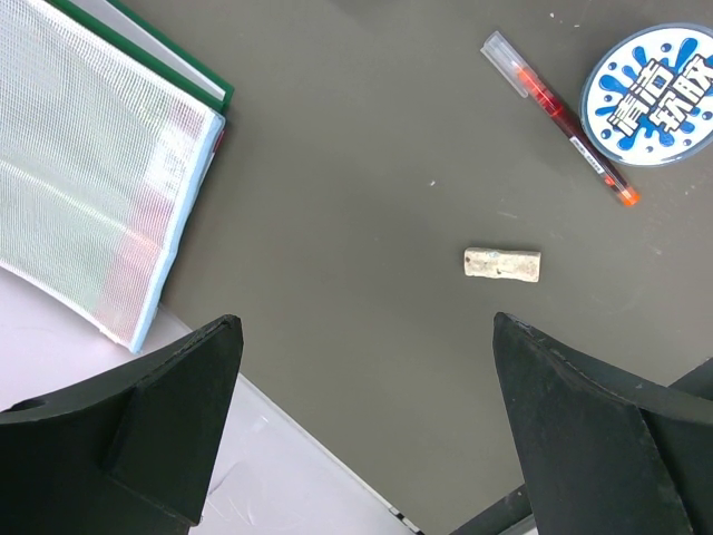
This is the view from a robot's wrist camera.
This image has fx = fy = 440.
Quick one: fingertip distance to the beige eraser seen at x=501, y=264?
20.2 cm.
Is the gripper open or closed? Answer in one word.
Open
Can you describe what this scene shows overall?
A gripper with two dark jaws is held over a plain grey-brown surface. A small off-white block lies near the middle right, with a red pen and a round blue-and-white lid-like object above it. Mesh pouches with green and light blue edging are at the upper left, above a glossy white surface.
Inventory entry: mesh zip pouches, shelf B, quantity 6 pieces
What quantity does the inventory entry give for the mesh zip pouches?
The entry gives a quantity of 6 pieces.
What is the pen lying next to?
The pen is lying next to a round object with a blue splash design on a white background.
